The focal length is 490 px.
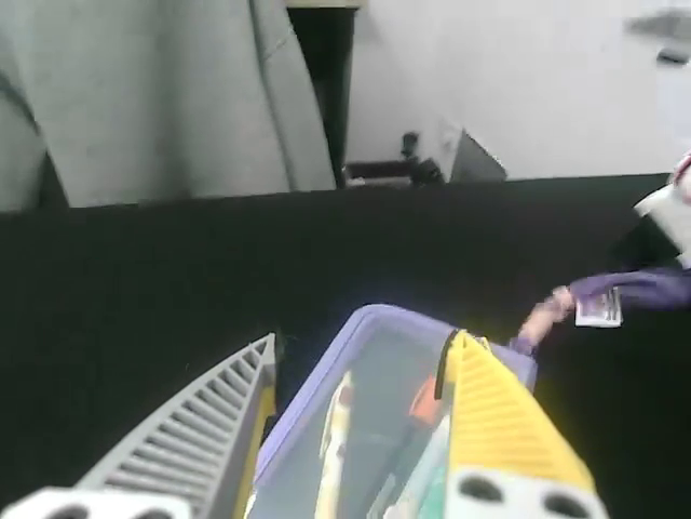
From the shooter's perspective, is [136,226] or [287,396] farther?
[136,226]

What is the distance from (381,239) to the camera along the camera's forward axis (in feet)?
1.512

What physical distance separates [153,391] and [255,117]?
0.400 meters

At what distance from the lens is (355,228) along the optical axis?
0.473 meters

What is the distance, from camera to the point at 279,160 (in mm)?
667

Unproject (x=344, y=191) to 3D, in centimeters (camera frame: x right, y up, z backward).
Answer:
(1.3, 6.4, -52.3)

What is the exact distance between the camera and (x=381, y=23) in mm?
1538

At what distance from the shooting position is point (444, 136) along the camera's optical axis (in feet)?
5.272

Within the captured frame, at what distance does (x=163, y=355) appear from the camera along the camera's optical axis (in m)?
0.344

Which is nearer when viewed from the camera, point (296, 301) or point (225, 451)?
point (225, 451)

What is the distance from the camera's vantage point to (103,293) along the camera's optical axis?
389mm

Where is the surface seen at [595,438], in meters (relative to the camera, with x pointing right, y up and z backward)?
(0.165, -0.117, -0.309)

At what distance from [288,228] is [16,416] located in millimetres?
257

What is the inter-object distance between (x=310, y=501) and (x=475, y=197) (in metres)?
0.359

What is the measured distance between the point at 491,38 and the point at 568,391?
44.88 inches

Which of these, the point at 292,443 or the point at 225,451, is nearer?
the point at 225,451

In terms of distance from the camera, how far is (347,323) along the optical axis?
0.374m

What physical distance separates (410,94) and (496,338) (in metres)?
1.390

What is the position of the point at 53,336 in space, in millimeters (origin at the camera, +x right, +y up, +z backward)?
(-200, -61, -352)

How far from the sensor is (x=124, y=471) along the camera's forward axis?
0.078m

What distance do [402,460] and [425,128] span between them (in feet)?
4.848

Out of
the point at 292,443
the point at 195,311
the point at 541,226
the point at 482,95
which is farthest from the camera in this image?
the point at 482,95

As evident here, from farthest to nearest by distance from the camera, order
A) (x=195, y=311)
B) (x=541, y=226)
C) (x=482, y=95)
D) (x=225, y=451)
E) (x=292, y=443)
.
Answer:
(x=482, y=95) → (x=541, y=226) → (x=195, y=311) → (x=292, y=443) → (x=225, y=451)
